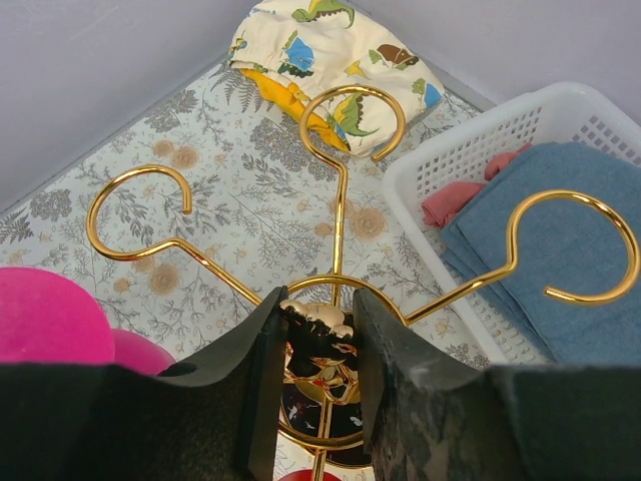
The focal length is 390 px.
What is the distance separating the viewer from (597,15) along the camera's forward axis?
1.272ft

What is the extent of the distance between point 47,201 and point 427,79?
0.557 metres

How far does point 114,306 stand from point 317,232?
0.268 metres

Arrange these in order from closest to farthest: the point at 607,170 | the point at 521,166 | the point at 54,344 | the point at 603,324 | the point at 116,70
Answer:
the point at 54,344 → the point at 603,324 → the point at 607,170 → the point at 521,166 → the point at 116,70

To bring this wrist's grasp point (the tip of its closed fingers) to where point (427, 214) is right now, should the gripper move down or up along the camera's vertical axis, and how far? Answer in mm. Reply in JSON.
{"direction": "up", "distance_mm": 54}

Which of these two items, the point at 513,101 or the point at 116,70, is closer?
the point at 513,101

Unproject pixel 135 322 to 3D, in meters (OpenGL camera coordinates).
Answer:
(-0.228, -0.093, -0.472)

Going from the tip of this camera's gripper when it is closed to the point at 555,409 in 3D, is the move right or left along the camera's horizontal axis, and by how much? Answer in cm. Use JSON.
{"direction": "right", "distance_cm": 2.0}

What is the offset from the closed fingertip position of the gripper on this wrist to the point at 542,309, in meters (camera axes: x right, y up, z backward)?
(0.220, -0.046, -0.241)

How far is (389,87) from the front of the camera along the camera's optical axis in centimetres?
50.6

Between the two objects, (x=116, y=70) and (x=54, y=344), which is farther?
(x=116, y=70)

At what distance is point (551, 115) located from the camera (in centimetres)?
44.2

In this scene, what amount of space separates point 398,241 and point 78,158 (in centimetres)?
48.5

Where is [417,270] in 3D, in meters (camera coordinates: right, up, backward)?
(0.111, -0.030, -0.467)

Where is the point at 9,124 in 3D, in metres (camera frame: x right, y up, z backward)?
(-0.429, 0.164, -0.528)

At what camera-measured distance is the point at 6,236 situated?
1.760 ft

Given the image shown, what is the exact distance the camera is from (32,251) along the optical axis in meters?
0.523

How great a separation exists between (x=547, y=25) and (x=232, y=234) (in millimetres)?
440

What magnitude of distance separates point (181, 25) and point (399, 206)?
47.6 centimetres

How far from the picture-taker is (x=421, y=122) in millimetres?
548

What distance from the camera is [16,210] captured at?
21.73 inches

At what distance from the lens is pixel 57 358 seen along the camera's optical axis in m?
0.135

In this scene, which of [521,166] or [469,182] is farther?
[469,182]

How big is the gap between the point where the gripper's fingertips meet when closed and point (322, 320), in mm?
27

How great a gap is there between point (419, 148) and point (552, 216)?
0.151m

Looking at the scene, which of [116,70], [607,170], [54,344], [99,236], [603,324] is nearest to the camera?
[54,344]

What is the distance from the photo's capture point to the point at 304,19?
0.573m
